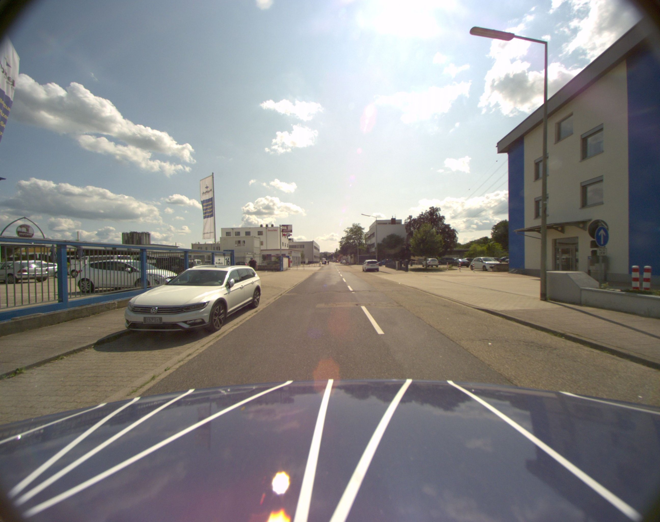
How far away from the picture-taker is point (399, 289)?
40.2ft

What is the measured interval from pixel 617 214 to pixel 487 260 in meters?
12.2

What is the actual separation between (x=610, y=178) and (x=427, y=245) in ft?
49.7

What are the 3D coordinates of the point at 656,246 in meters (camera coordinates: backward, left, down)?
(-11.22, -15.74, -0.82)

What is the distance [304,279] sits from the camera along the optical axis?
71.6 ft

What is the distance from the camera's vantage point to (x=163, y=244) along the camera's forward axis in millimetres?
65282

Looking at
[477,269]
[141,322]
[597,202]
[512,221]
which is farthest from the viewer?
[477,269]

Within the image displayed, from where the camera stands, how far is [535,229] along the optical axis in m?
17.6

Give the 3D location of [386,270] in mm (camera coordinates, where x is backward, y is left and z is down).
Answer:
(-28140, -6658, 832)

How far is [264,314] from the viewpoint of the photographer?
24.7 feet

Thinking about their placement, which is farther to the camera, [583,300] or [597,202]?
[597,202]

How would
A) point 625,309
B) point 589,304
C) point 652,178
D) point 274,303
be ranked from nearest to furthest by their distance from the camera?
1. point 625,309
2. point 589,304
3. point 274,303
4. point 652,178

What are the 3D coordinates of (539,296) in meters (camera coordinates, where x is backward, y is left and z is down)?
(-8.75, -7.85, 1.22)

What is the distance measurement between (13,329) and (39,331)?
16.5 inches

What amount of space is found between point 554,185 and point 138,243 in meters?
81.1

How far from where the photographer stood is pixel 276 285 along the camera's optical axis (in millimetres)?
15721

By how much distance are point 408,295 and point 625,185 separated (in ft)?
45.7

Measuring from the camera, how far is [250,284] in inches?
306

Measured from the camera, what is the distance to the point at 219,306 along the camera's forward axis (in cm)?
544

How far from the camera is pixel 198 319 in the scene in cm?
476

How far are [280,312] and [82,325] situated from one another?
4.98 meters

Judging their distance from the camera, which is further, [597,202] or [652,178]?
[597,202]
